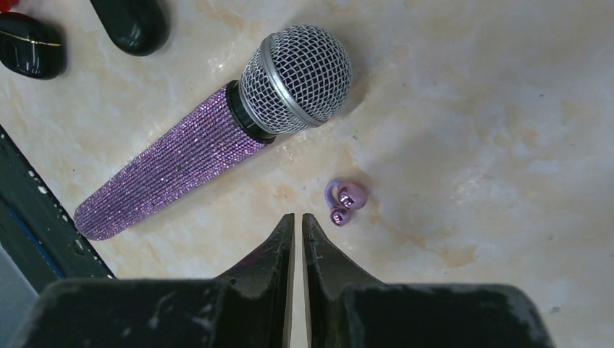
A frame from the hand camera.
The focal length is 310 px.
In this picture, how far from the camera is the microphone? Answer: 0.139 metres
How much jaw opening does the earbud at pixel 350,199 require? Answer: 0.024 metres
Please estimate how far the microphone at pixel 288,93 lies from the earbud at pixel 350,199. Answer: 0.076 metres
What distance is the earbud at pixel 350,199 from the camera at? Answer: 0.185 metres
